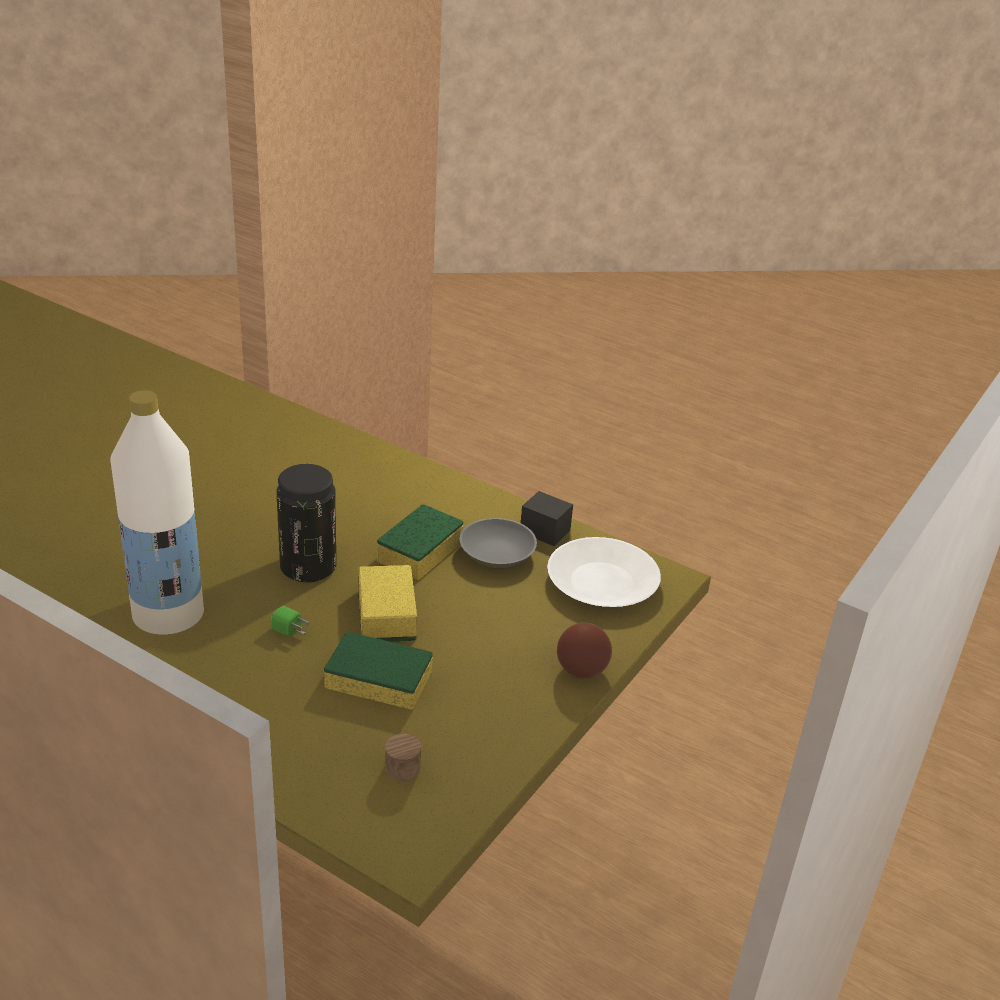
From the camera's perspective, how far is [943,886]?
2252 mm

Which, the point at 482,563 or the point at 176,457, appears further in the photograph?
the point at 482,563

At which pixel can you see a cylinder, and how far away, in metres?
(402, 757), 1.341 metres

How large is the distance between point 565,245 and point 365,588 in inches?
116.42

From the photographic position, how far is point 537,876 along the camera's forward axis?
7.269ft

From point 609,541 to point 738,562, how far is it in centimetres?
138.5

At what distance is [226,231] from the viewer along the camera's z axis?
161.76 inches

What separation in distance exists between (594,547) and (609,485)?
5.166 feet

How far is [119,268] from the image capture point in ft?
13.536

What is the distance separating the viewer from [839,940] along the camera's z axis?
154.3cm

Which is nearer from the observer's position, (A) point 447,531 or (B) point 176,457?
(B) point 176,457

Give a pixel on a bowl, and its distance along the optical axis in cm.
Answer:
[498,542], 172.4 cm

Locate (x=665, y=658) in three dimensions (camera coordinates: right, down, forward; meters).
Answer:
(0.362, 0.347, 2.720)

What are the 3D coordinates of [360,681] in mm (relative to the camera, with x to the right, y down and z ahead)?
(-162, 211, 1447)

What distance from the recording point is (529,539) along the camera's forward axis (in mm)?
1709

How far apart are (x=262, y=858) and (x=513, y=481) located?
2391mm

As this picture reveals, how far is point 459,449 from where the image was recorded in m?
3.374

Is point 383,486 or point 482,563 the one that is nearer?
point 482,563

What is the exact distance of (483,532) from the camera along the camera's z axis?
67.98 inches
